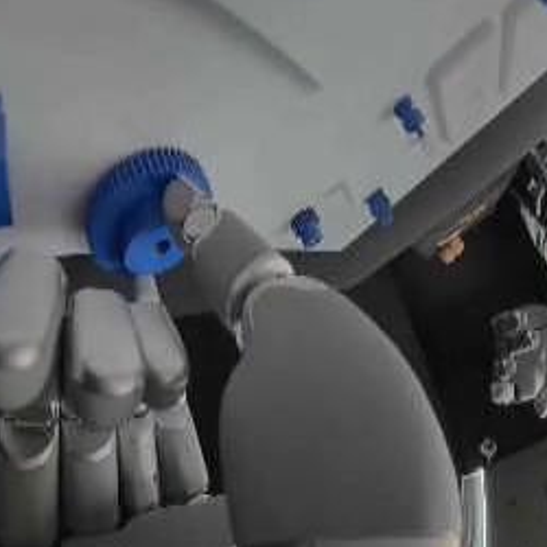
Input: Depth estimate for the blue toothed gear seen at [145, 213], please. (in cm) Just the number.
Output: 11.7
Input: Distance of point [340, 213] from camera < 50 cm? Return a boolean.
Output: True
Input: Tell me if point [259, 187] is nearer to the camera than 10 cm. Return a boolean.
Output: False
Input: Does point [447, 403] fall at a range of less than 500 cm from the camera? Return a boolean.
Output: True
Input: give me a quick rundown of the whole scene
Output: A grey robot hand is gripping a blue gear with a hub between its thumb and fingers, next to a light-coloured surface. A few small blue parts sit near the edge of that surface. The area beyond it is dark, with some metallic-looking hardware on the right.
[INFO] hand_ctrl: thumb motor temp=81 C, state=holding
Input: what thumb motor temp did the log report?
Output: The log reported a thumb motor temp of 81 C.
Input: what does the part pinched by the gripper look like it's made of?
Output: It looks like blue plastic.
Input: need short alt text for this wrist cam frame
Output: A grey robotic hand holds a blue gear over a pale surface with smaller blue parts on it.
